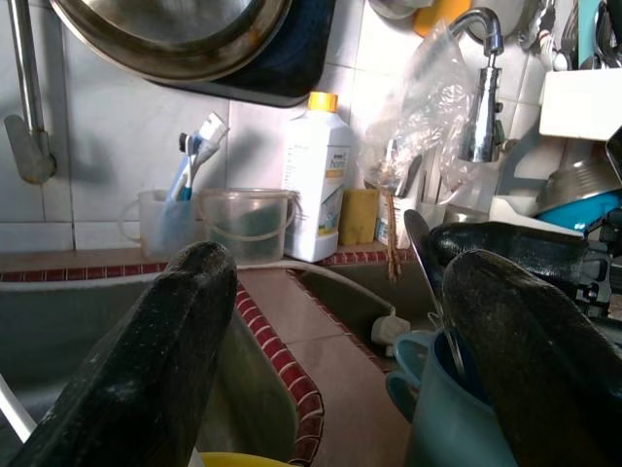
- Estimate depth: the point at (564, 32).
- 57.7 cm.
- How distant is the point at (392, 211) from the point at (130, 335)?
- 60.2 cm.
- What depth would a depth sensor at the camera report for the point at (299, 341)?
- 35.4 cm.
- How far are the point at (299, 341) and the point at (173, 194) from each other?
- 24.0 cm.
